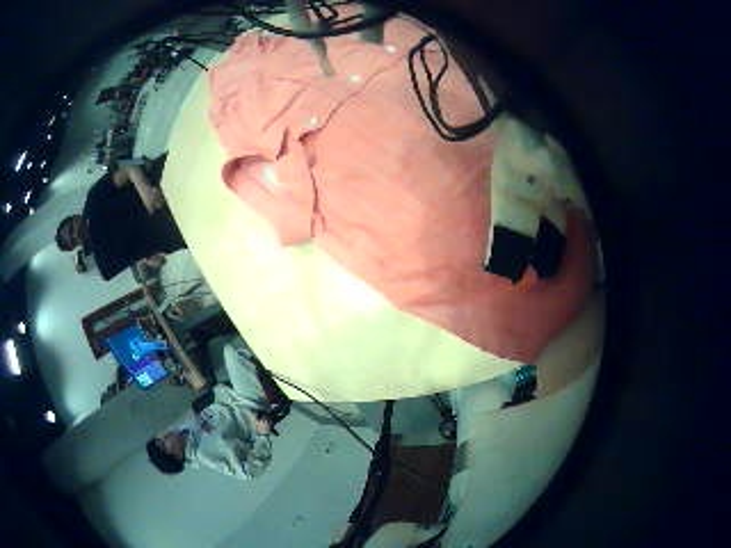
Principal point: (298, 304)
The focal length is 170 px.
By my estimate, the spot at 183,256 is 209.1 cm from the camera.
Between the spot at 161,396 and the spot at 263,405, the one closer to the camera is the spot at 263,405.
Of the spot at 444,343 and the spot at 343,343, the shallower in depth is the spot at 444,343.
